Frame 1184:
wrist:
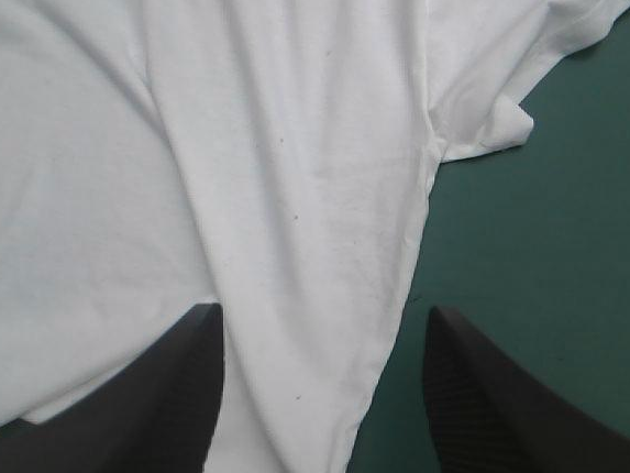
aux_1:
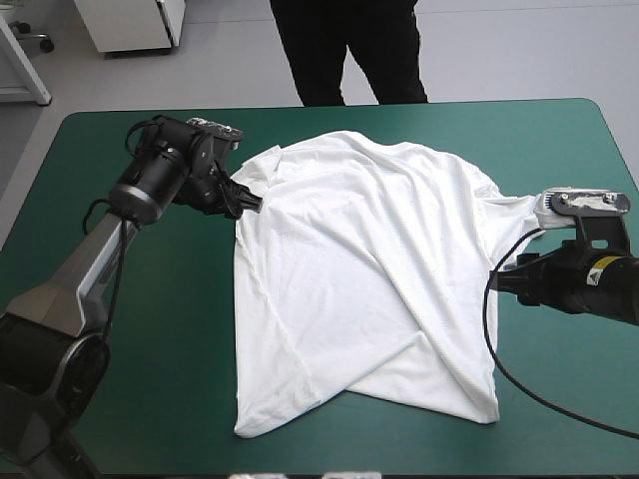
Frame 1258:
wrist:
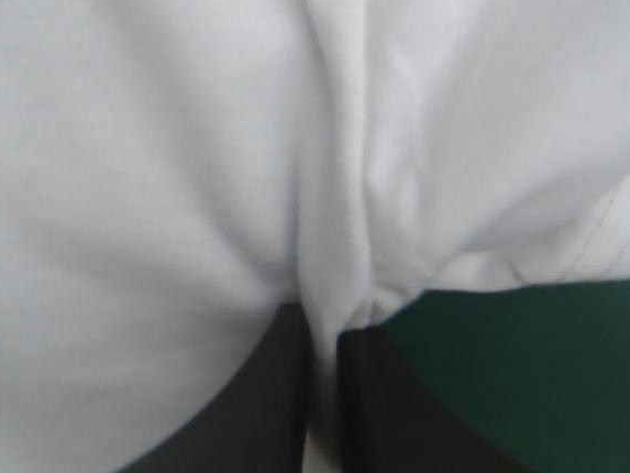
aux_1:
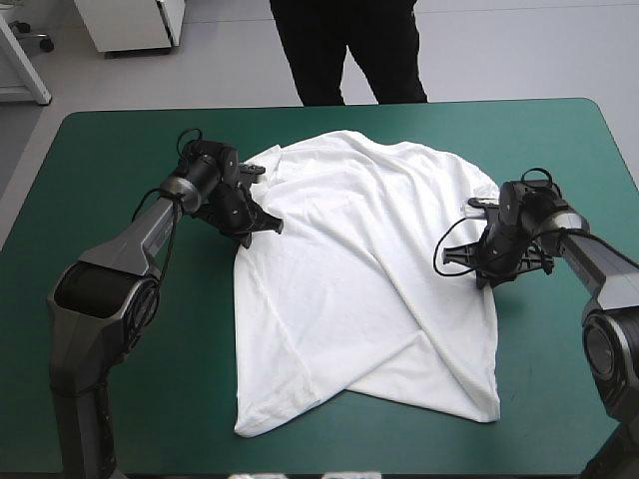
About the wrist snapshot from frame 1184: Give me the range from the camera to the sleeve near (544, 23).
14.2 inches
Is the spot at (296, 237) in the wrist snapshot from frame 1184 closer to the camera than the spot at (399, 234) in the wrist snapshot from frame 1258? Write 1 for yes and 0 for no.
0
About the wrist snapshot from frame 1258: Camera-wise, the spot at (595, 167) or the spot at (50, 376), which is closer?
the spot at (595, 167)
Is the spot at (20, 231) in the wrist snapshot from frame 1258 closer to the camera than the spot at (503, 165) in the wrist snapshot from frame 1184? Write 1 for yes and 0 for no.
1
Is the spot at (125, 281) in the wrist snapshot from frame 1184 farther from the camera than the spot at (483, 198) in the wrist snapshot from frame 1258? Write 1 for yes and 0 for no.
1
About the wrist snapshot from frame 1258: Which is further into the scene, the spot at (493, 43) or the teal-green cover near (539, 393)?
the teal-green cover near (539, 393)
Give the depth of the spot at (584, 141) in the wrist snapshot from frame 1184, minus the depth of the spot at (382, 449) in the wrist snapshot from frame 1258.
10.8 inches
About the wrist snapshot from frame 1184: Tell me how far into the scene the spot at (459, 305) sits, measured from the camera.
13.3 inches
